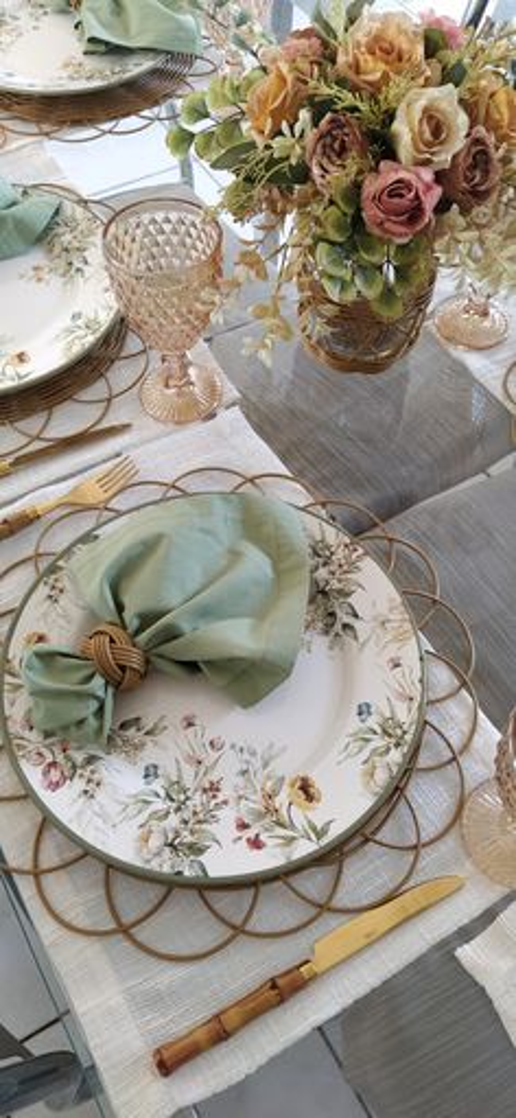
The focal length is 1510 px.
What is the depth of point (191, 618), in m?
0.969
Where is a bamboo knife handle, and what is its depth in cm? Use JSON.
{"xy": [232, 1018], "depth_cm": 87.9}
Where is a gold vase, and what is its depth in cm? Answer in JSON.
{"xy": [359, 329], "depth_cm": 114.2}
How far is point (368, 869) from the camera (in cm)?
93.1
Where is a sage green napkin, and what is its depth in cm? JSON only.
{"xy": [182, 604], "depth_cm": 97.5}
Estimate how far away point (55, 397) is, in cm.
114.5
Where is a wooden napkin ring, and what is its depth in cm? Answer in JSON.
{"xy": [114, 657], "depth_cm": 95.0}
